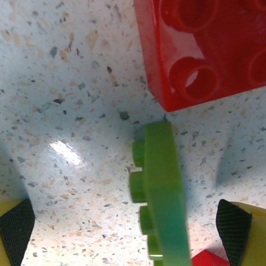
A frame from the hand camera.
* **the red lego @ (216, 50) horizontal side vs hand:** right
